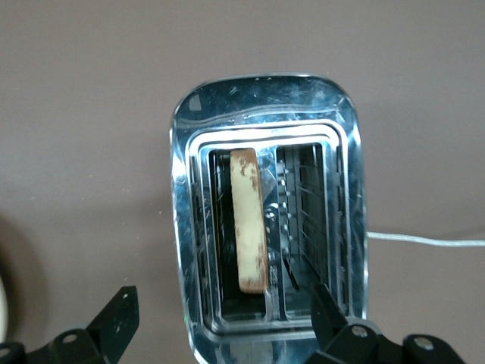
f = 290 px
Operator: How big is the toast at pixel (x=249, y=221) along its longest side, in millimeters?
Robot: 104mm.
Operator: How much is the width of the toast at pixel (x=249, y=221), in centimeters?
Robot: About 2.0cm, judging by the image.
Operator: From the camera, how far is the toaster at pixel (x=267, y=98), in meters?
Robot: 0.220m from the camera.
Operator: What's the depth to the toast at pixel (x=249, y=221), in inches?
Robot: Depth: 8.0in.
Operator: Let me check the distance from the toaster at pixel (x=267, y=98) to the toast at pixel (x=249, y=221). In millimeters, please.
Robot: About 92mm, straight-line.
